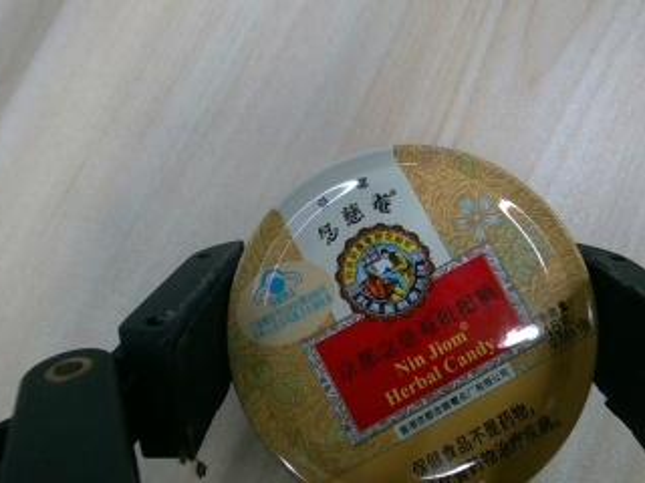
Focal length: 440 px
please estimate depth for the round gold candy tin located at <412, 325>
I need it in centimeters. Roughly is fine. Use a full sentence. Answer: Looking through the camera, the round gold candy tin located at <412, 325> is about 8 cm away.
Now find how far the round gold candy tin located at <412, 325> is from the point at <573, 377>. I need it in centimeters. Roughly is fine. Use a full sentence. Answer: The actual distance between the point at <573, 377> and the round gold candy tin located at <412, 325> is close to 3 cm.
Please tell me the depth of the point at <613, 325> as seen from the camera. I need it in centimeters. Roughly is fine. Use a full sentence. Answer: Measured from the camera, the point at <613, 325> is 7 cm away.
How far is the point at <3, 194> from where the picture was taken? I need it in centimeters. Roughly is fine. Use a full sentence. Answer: By my estimate, the point at <3, 194> is 12 cm from the camera.
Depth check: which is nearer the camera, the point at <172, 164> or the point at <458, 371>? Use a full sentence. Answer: Out of the point at <172, 164> and the point at <458, 371>, closest to the camera is the point at <458, 371>.
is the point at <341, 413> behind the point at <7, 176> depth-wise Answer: No
